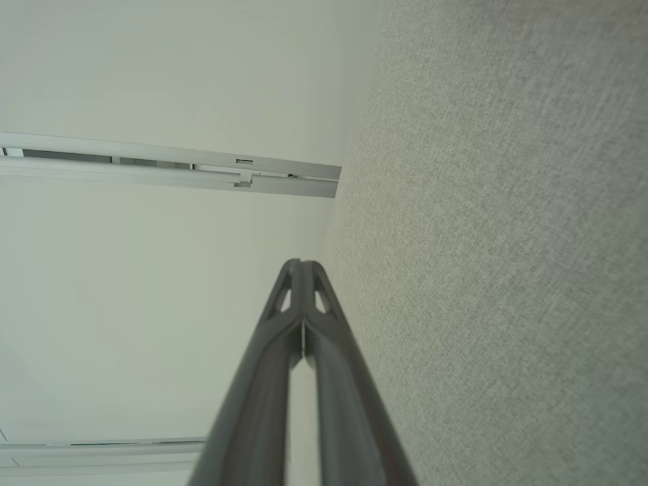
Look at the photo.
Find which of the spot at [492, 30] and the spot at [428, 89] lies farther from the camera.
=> the spot at [428, 89]
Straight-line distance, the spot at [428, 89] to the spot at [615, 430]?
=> 20.0cm
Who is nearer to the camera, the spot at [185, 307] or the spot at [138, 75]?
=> the spot at [138, 75]
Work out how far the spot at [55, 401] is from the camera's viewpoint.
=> 77.9cm
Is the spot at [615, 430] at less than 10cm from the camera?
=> nope
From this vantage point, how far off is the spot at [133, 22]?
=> 47.9cm
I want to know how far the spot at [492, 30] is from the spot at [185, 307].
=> 74.0cm
